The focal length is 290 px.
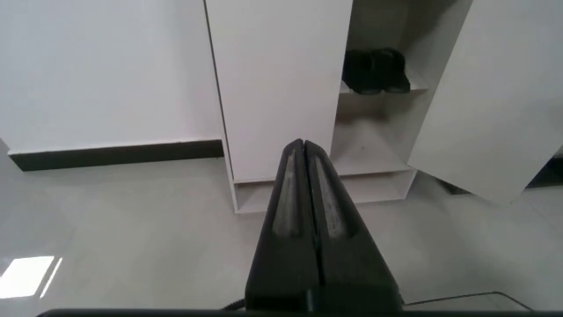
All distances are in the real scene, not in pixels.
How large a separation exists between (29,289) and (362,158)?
971 mm

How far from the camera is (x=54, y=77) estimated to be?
791 millimetres

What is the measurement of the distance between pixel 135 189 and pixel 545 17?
1.120 metres

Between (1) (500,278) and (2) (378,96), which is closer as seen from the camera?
(1) (500,278)

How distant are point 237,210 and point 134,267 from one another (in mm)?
315

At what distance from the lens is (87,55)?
2.503ft

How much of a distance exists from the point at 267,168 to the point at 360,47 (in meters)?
0.487

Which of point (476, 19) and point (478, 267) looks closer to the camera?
point (476, 19)

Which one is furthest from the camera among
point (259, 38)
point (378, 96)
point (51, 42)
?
point (378, 96)

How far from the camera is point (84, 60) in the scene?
76.9cm

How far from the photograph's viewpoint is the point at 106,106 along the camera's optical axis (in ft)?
2.852

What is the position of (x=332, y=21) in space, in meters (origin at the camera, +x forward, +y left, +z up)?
(0.566, -0.105, 0.281)

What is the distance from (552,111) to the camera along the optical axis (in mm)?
589

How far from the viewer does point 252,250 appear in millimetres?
818

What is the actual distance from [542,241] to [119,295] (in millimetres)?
1219

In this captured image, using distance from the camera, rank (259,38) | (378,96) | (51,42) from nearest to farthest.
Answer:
(259,38) → (51,42) → (378,96)

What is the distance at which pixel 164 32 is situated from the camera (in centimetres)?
74.5

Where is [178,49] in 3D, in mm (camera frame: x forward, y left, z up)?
(780, 282, 309)

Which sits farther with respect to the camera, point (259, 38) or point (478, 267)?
point (478, 267)

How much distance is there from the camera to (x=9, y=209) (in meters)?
0.862

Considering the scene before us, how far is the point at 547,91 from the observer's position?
0.578 metres

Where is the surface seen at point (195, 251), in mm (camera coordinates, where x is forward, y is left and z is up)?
(805, 240, -252)

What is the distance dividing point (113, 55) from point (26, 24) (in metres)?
0.192
